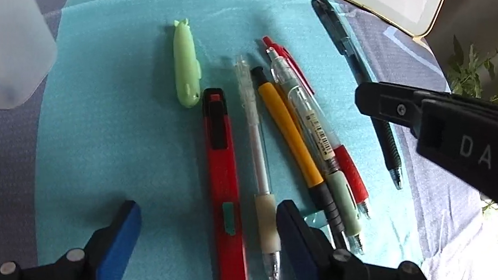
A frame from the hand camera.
Prompt: The red pen located at x=353, y=169 or the teal cloth located at x=136, y=10: which one is nearer the camera?
Response: The red pen

Prompt: How far apart, point to point, are the teal cloth located at x=136, y=10 and the yellow pen located at x=292, y=132?
Response: 144mm

Prompt: Determine the distance from the green fish-shaped eraser located at x=186, y=63 to the red pen located at x=353, y=169.
Response: 119mm

Prompt: Estimate depth: the red utility knife located at x=224, y=185.
Response: 125mm

Prompt: How much jaw opening does the green fish-shaped eraser located at x=186, y=63 require?
Response: 15mm

Prompt: So how far away from us is the green fish-shaped eraser located at x=186, y=63 in this picture?
Response: 143mm

